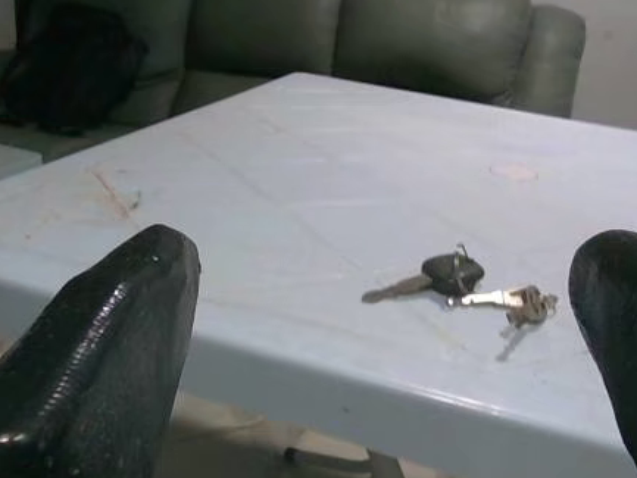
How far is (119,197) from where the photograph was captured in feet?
1.47

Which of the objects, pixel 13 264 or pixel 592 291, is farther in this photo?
pixel 13 264

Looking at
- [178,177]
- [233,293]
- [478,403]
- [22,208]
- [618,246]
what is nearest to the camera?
[618,246]

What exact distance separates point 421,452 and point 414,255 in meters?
0.16

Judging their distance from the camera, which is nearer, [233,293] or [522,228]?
[233,293]

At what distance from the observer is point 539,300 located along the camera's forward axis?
345mm

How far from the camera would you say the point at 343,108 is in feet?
2.66

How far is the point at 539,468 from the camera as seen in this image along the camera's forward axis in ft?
0.84

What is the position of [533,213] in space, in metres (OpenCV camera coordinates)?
(0.181, -0.021, 0.501)

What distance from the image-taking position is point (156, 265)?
0.08 meters

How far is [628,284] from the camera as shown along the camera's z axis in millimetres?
84

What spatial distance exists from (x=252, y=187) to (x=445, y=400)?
27.8 centimetres

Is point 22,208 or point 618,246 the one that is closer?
point 618,246

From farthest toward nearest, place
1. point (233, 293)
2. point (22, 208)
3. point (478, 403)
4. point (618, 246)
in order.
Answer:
point (22, 208) > point (233, 293) > point (478, 403) > point (618, 246)

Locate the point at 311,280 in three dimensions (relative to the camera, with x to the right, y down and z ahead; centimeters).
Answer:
(-0.5, 2.4, 35.7)

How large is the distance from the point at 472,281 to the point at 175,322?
28.1cm

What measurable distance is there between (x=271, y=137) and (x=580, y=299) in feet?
1.85

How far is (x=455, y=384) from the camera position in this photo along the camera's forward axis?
0.28m

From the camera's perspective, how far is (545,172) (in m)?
0.62

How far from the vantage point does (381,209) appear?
0.48m

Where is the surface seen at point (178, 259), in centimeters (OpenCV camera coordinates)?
(-2.1, 0.3, 9.0)

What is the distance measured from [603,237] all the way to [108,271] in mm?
76

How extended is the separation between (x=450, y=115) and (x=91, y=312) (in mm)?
815
